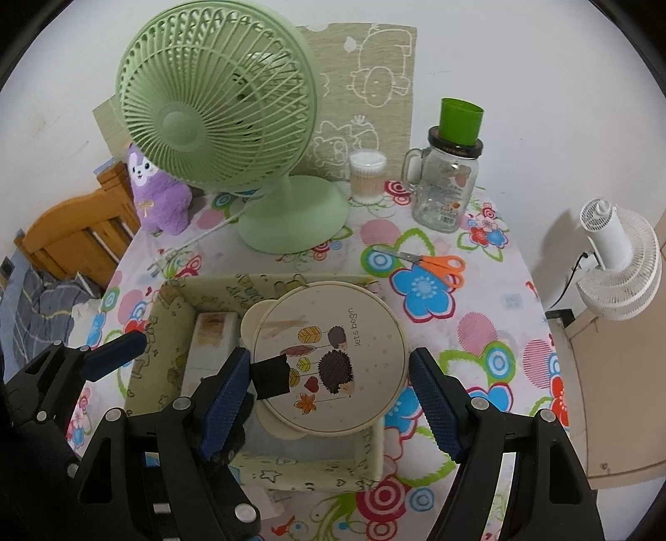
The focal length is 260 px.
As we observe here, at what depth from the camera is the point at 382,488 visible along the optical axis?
178mm

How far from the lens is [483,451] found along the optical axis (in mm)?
50

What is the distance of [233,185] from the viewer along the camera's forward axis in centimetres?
23.6

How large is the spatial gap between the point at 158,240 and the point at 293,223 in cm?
27.4

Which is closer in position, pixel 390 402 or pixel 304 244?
pixel 390 402

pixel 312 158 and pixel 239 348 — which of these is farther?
pixel 312 158

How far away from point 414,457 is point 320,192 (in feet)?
1.221

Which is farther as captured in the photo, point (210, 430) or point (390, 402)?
point (390, 402)

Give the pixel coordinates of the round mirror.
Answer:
(328, 357)

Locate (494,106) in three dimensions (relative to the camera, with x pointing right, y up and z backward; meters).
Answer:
(0.275, 0.301, -0.288)

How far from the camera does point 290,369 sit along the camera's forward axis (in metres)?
0.110

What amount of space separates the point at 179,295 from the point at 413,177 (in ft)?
1.081

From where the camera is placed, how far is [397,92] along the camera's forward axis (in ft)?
0.989

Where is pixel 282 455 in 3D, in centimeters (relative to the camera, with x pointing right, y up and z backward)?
(-4.6, -15.9, -19.7)

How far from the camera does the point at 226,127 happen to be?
0.158 meters

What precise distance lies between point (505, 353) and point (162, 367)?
1.171ft

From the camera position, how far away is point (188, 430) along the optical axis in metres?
0.062

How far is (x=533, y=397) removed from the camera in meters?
0.202
